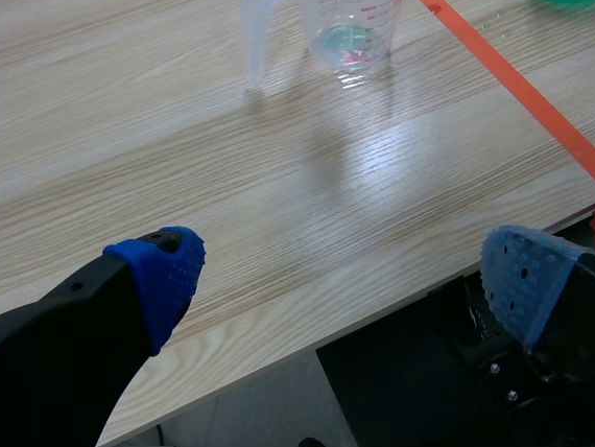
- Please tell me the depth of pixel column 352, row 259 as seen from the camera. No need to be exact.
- 273 mm
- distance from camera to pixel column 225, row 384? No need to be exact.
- 245 mm
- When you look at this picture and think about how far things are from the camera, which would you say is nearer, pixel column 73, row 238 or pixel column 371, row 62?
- pixel column 73, row 238
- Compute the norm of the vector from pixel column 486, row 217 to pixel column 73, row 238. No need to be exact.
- 294 mm
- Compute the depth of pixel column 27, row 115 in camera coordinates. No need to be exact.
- 362 mm
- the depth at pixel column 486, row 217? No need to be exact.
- 278 mm
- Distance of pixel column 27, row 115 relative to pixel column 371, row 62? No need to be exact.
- 300 mm
